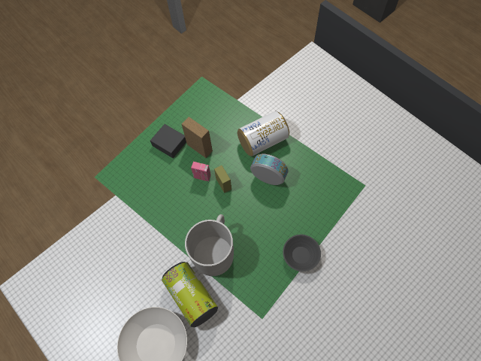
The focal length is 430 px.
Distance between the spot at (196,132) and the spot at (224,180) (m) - 0.127 metres
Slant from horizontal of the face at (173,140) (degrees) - 0 deg
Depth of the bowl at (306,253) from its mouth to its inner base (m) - 0.020 metres
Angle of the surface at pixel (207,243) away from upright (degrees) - 89 deg
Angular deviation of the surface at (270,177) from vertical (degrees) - 0 deg
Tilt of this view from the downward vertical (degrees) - 26 deg
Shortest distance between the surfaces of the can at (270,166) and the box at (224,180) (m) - 0.056 metres
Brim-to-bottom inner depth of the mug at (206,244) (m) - 0.094 metres
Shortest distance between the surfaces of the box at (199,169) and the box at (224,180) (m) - 0.015 metres
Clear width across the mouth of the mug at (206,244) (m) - 0.091 metres
